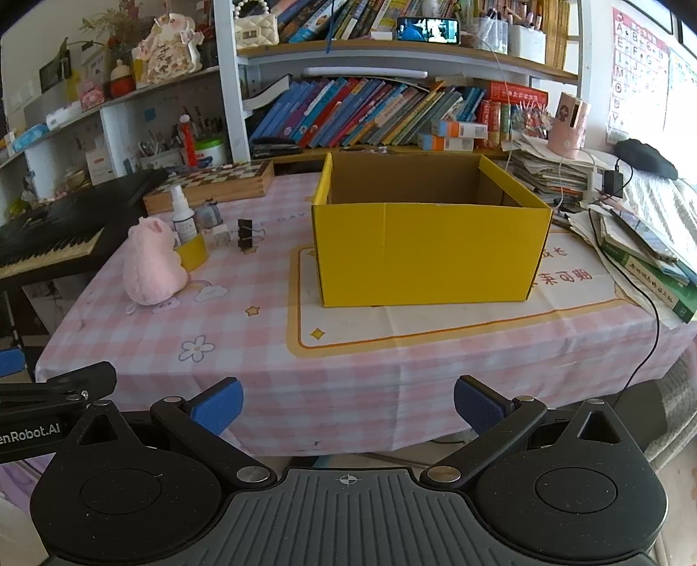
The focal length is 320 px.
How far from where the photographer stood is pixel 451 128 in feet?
2.375

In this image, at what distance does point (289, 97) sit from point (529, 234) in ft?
2.280

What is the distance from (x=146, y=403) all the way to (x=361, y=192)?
414 mm

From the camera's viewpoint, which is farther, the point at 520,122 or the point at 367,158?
the point at 520,122

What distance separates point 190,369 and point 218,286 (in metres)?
0.136

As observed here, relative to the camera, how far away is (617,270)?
38.6 centimetres

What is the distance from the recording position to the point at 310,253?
1.461 feet

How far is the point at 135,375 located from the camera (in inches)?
11.11

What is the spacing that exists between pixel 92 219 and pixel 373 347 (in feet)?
2.382

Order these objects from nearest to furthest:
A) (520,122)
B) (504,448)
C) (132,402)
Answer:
(504,448) < (132,402) < (520,122)

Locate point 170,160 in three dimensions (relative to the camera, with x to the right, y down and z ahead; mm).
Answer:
(-544, -426, 812)

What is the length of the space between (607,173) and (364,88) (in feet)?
2.117

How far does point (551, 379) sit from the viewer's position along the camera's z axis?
1.120 ft

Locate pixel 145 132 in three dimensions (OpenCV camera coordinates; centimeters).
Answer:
(-69.5, -57.3, 83.2)

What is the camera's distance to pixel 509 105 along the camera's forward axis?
73.2cm

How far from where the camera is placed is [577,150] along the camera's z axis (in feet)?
1.971

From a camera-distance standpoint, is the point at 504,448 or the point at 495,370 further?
the point at 495,370

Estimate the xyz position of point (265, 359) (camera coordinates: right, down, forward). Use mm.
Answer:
(-80, 55, 298)

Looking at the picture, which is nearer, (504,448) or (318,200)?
(504,448)

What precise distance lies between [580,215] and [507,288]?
0.350 metres

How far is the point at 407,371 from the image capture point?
0.976ft

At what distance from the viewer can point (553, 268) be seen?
40.0 centimetres

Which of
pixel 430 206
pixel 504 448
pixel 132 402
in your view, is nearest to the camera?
pixel 504 448
